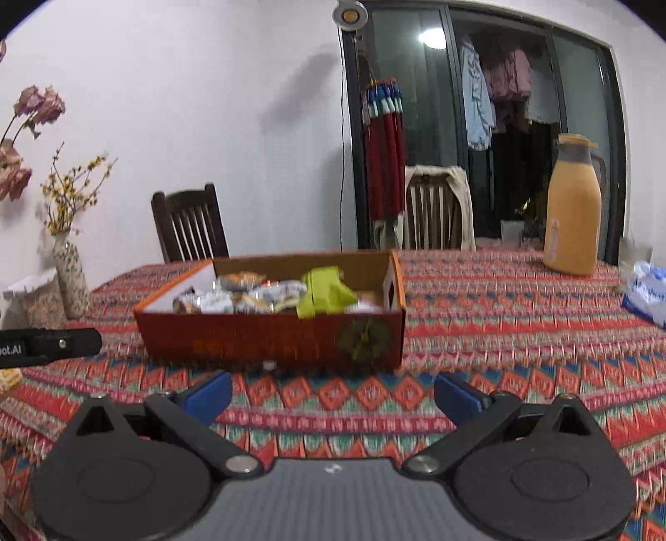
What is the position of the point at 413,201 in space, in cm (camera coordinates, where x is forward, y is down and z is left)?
(164.7, -55.9, -44.9)

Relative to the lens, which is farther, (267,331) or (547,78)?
(547,78)

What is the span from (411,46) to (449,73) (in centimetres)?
34.1

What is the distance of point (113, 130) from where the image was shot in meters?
0.67

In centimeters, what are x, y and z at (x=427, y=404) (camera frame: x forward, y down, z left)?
(26.6, 9.6, -8.6)

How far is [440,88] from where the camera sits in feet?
5.64

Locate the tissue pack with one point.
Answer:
(647, 291)

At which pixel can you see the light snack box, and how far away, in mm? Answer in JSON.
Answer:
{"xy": [275, 337], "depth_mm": 319}

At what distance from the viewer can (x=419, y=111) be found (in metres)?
1.82

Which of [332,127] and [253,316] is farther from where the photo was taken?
[332,127]

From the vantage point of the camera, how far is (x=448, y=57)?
5.276 ft

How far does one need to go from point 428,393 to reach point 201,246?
1173 mm

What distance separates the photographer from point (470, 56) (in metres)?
1.83

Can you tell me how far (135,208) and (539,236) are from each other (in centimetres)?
411.0

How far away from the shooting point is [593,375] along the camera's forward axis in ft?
0.82

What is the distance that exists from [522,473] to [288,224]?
2135 millimetres

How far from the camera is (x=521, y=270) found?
23.13 inches

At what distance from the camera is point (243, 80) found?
1.49 metres

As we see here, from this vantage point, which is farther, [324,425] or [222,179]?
[222,179]

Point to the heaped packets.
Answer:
[267,297]
